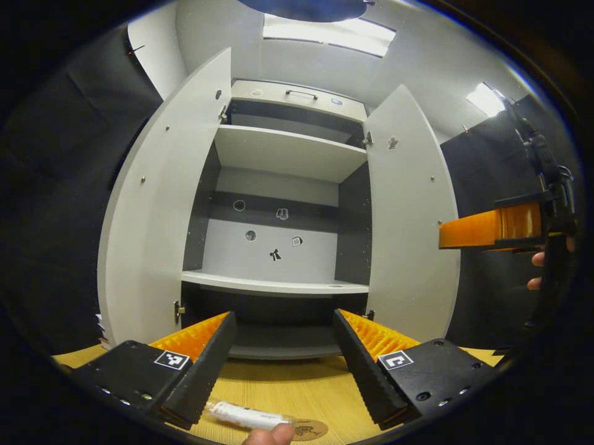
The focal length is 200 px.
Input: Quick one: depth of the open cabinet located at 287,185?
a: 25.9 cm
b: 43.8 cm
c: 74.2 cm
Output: c
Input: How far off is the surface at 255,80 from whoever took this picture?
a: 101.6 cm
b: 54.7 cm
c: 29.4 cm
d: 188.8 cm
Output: b
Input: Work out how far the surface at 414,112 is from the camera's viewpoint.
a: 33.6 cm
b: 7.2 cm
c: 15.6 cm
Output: a
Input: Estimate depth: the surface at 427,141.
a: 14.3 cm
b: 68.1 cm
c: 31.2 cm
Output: c
